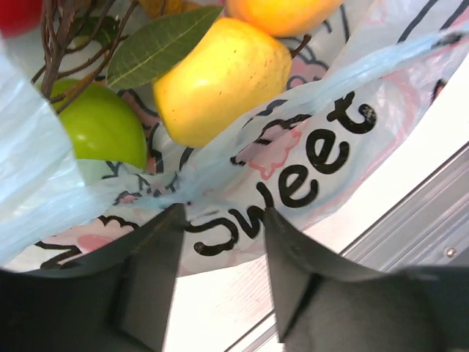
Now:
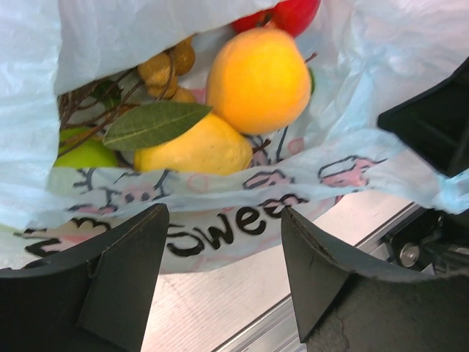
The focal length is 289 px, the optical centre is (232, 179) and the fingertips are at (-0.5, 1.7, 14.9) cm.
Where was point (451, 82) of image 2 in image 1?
out of view
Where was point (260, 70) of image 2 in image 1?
out of view
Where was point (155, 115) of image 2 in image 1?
[157, 36]
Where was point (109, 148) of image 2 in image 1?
[115, 90]
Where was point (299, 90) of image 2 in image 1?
out of view
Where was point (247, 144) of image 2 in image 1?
[282, 45]
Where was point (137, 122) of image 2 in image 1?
[138, 50]
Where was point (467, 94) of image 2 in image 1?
out of view
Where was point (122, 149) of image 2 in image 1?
[130, 86]
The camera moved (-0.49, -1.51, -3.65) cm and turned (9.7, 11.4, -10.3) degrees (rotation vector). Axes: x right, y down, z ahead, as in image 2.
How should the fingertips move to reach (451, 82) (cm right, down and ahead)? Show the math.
In image 1: out of view, so can't triangulate
Depth ≈ 18.2 cm
Right of the camera ≈ 14.0 cm
Down from the camera ≈ -6.2 cm
From the fingertips = (right, down, depth) - fingertips = (14.0, -6.2, 18.2) - (-0.5, 1.7, 14.9) = (14.5, -7.9, 3.3) cm
Between the fingers? no
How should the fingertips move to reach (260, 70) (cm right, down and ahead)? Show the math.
In image 1: out of view, so can't triangulate
Depth ≈ 19.3 cm
Right of the camera = (x - centre x) × depth / focal length = (260 - 232) × 19.3 / 289 = 1.9 cm
Down from the camera = (y - centre y) × depth / focal length = (70 - 179) × 19.3 / 289 = -7.3 cm
From the fingertips = (right, down, depth) - fingertips = (1.9, -7.3, 19.3) - (-0.5, 1.7, 14.9) = (2.4, -9.0, 4.4) cm
Between the fingers? no
